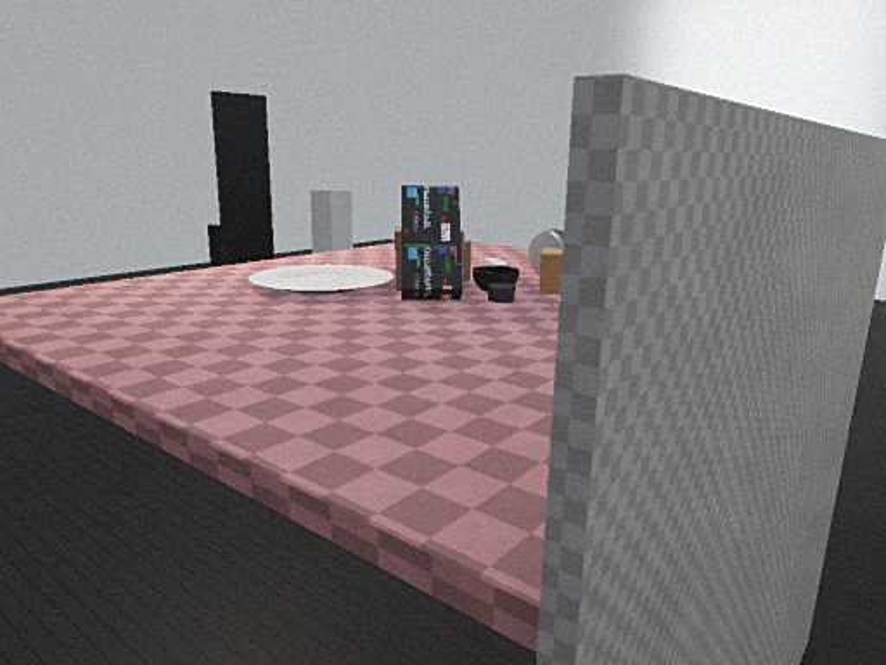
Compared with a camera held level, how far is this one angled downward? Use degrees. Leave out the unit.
15
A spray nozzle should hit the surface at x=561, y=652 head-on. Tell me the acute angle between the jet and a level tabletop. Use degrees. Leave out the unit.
0
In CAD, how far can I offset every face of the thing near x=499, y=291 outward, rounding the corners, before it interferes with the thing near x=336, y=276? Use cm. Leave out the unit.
16.6
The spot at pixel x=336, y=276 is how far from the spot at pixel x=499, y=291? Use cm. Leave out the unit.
32.0
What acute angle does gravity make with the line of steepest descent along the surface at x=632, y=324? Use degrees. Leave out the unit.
0
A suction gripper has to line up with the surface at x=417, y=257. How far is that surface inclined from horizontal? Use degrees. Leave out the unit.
52
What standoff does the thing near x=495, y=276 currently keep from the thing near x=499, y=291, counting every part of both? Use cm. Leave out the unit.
2.1
